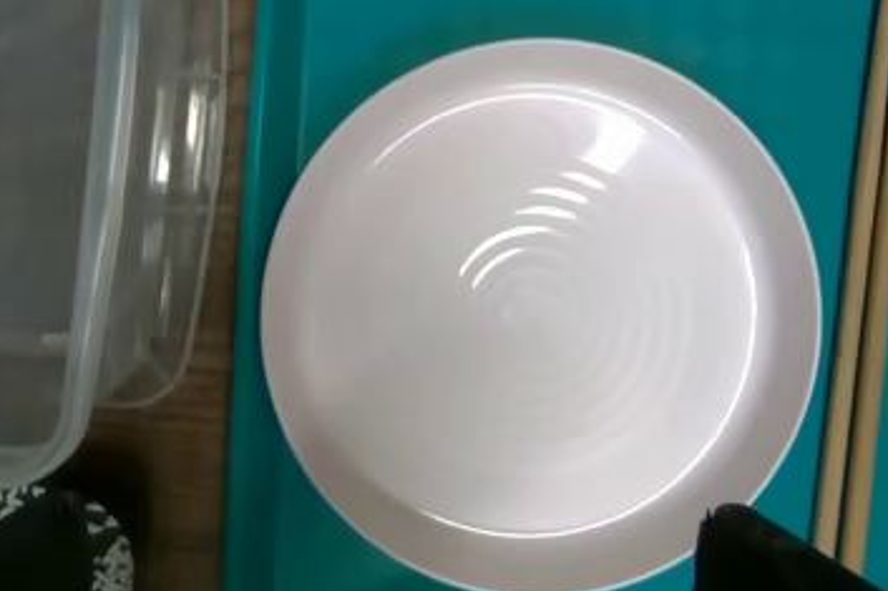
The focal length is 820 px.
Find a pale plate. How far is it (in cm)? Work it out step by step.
Position in the image: (542, 285)
Endpoints: (262, 319), (818, 319)
Span in the image = 818 - 262 = 556 px
True span ≈ 18.7 cm
Distance = focal length × true span / span in the image = 820 × 18.7 / 556 = 27.6 cm
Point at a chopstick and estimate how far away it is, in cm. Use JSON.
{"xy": [874, 129], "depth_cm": 28.9}
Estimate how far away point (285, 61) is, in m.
0.286
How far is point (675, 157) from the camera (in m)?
0.284
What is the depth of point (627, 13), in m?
0.293
